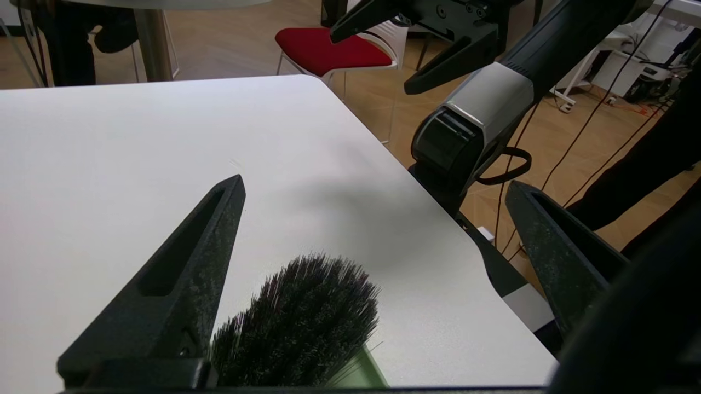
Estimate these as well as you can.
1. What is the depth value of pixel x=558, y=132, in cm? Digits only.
215
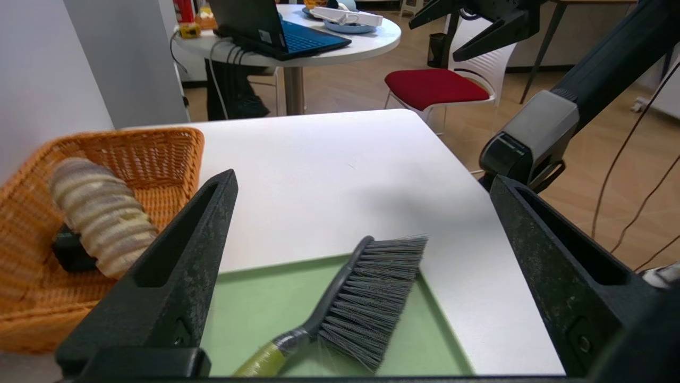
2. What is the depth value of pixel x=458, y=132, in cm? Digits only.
207
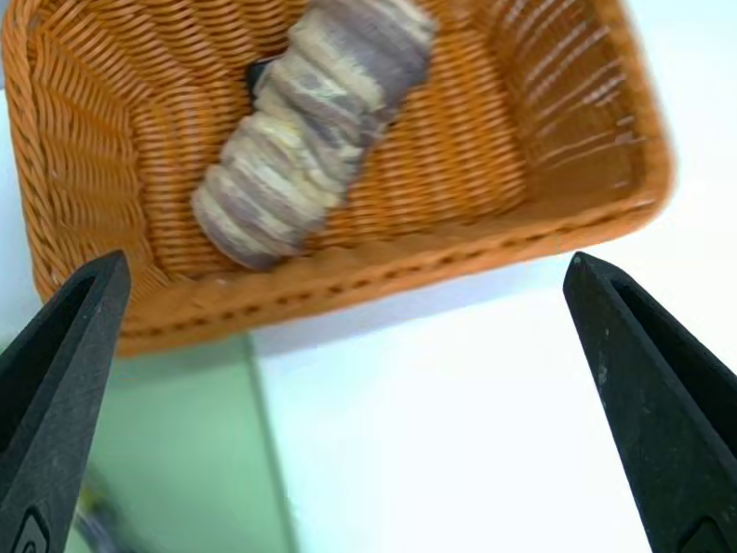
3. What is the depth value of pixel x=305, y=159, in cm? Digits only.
29
